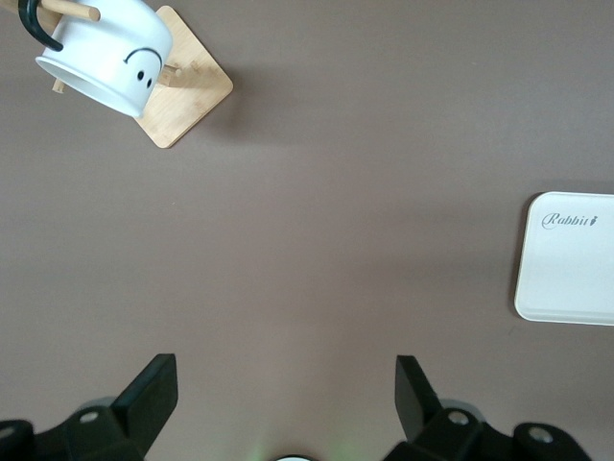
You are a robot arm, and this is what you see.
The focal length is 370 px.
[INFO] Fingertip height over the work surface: 47.1 centimetres
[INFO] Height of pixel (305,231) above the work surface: 0.0 centimetres
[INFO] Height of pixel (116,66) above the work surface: 28.5 centimetres
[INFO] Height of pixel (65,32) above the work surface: 29.7 centimetres
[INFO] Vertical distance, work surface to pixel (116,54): 28.7 centimetres
